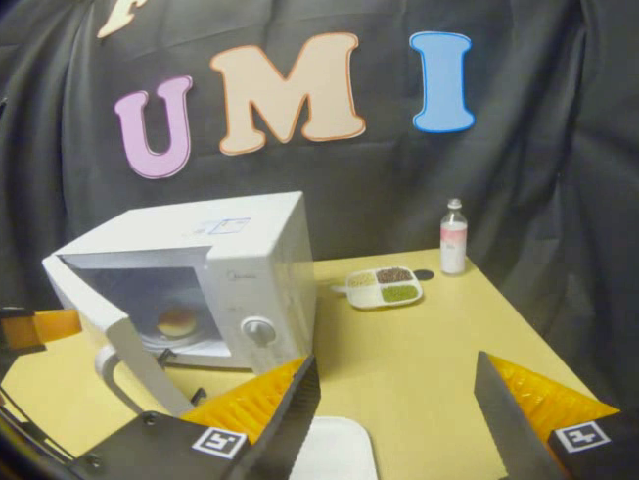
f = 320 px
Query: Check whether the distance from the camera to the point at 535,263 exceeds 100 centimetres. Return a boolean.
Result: false
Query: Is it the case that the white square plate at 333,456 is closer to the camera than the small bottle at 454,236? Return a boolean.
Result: true
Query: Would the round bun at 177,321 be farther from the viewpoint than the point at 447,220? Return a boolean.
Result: false
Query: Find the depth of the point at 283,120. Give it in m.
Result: 0.692 metres
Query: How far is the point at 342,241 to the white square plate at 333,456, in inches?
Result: 23.6 inches
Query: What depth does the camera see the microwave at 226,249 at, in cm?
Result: 35.4 centimetres
